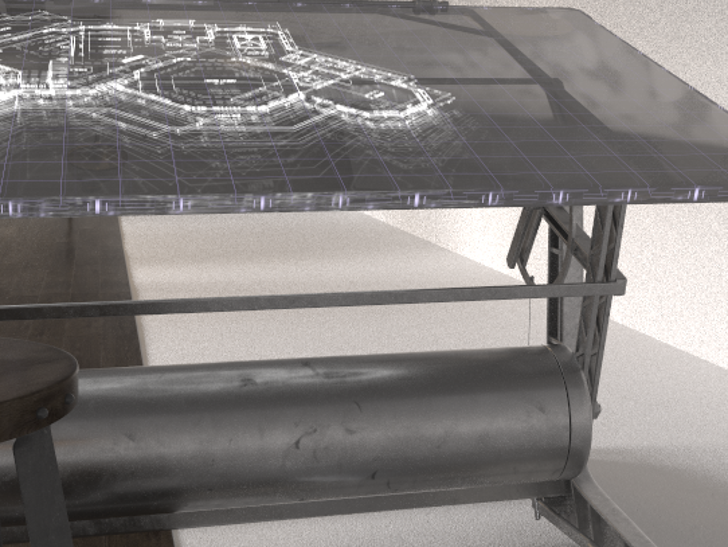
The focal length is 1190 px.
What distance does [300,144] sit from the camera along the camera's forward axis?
1.51m

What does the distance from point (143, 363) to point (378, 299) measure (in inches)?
73.2

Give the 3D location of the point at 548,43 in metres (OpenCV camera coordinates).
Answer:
(0.32, -0.40, 2.05)

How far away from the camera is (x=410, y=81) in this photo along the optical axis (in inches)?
70.4

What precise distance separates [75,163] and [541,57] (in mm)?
881

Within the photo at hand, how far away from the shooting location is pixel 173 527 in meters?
1.87

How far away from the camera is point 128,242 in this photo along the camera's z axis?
20.2 ft

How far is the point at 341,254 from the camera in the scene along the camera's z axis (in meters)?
5.66

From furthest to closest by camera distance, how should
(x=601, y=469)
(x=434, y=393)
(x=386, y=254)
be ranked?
(x=386, y=254)
(x=601, y=469)
(x=434, y=393)

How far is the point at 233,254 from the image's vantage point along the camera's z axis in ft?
18.6

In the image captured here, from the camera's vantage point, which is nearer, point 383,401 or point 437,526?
point 383,401

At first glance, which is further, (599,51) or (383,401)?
(599,51)

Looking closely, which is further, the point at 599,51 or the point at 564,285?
the point at 599,51

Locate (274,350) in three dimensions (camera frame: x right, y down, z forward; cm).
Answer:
(-26, 22, 354)

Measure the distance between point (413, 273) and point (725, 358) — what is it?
6.44 ft

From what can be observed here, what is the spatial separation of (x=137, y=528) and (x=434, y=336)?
196cm

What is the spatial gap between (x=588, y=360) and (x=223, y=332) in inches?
86.3

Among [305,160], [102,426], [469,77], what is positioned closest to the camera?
[305,160]

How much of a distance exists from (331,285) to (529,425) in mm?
3067

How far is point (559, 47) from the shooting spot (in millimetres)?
2029

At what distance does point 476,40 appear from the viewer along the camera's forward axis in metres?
2.03

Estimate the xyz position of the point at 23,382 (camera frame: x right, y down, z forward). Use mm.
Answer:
(-256, 80, 919)

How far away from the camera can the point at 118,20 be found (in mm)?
1982
